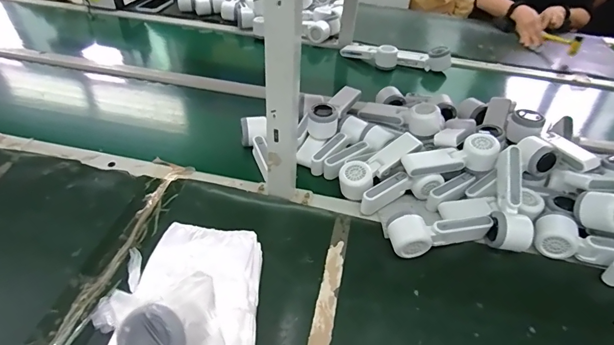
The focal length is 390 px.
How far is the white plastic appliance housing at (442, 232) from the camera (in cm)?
60.3
